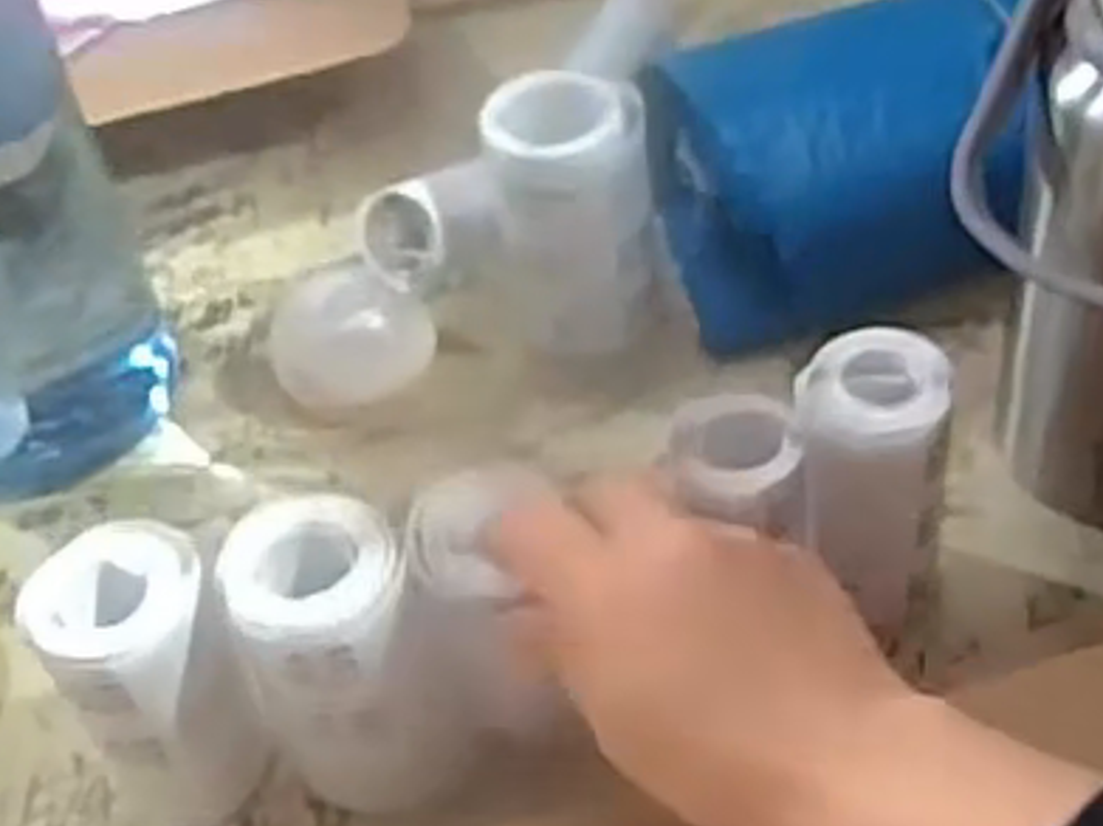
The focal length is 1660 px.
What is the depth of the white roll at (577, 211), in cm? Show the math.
Edge pixels: (557, 69), (580, 356)
True size ~ 10.8 cm
Size in pixels = sqrt((580 - 557)**2 + (356 - 69)**2) = 288 px
Depth = focal length * true size / size in pixels = 1660 * 10.8 / 288 = 62.2 cm
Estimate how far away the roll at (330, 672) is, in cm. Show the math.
Edge pixels: (277, 498), (405, 810)
True size ~ 10.1 cm
Size in pixels = sqrt((405 - 277)**2 + (810 - 498)**2) = 337 px
Depth = focal length * true size / size in pixels = 1660 * 10.1 / 337 = 49.8 cm
